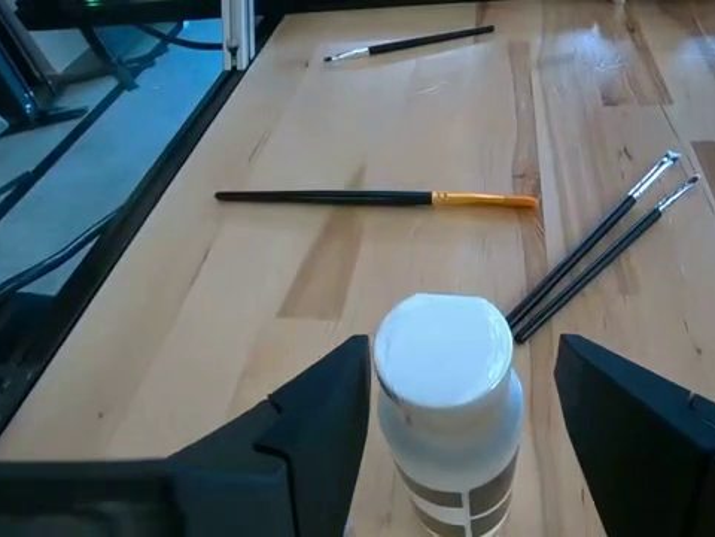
**Question:** How far laterally do the gripper fingers have to travel to be aligned with the upright white-capped bottle located at (443, 396)?
**Answer:** left by 0.7 centimeters

